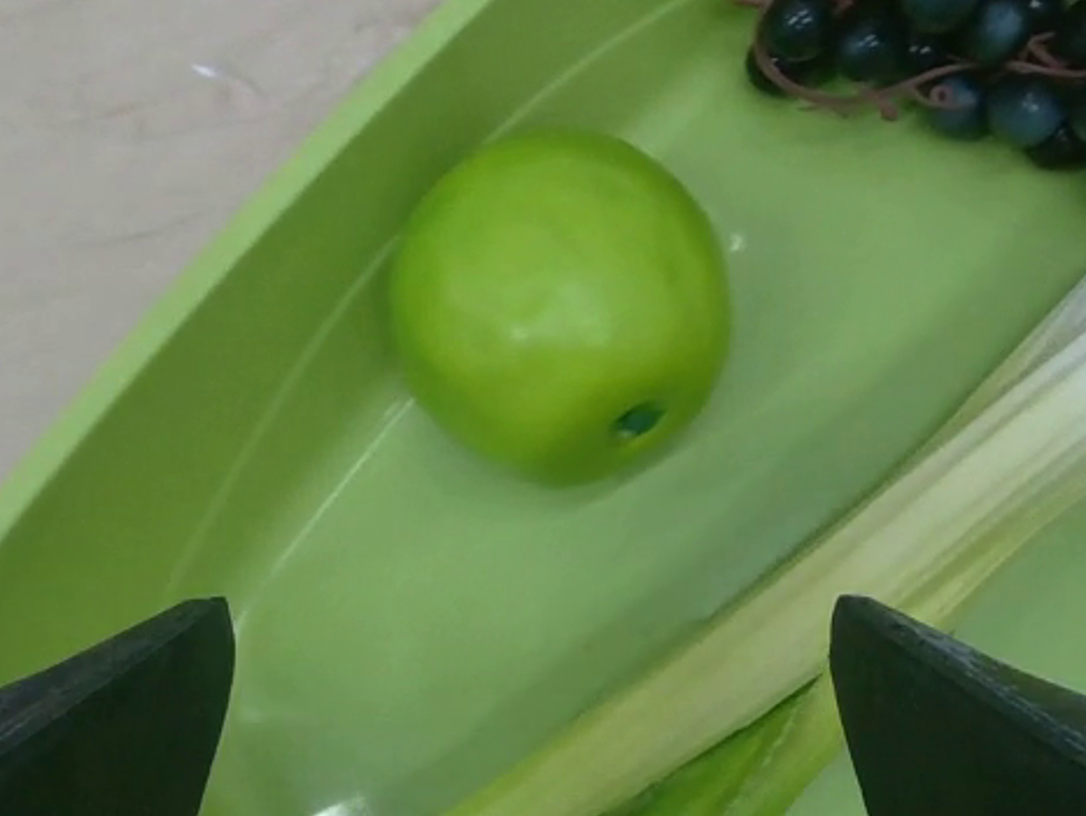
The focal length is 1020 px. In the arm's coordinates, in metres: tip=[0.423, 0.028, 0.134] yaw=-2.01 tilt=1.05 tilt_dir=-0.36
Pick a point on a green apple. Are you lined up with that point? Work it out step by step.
Green apple: pixel (555, 276)
Spot straight below the gripper: (587, 653)
Error right in the image ~ 0.000 m
Error up in the image ~ 0.073 m
Image right, in the arm's axes = (cos(yaw), sin(yaw)) = (cos(-2.01), sin(-2.01)) = (-0.425, -0.905)
Image up, in the arm's axes = (-sin(yaw), cos(yaw)) = (0.905, -0.425)
Move = error right * image right + error up * image up = 0.000 * (-0.425, -0.905) + 0.073 * (0.905, -0.425) = (0.066, -0.031) m
New position = tip + move = (0.423, 0.028) + (0.066, -0.031) = (0.489, -0.003) m
Distance to move = sqrt(0.066**2 + (-0.031)**2) = 0.073 m
Lined up (within 0.02 m)? 0.073 >= 0.02, so no
